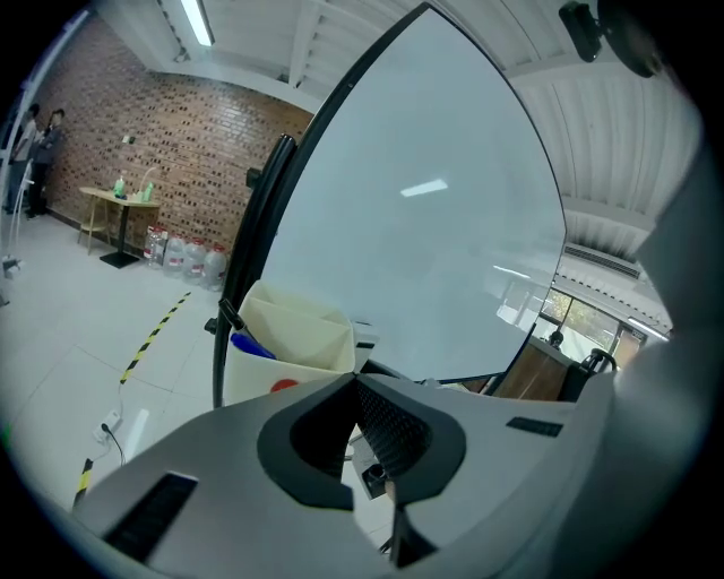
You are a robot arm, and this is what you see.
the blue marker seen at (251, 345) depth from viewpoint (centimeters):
13.0
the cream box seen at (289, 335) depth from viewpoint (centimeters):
18.5
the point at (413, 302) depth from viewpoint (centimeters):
30.8
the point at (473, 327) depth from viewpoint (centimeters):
41.4
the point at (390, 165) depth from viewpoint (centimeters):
21.5
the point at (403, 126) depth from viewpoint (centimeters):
19.8
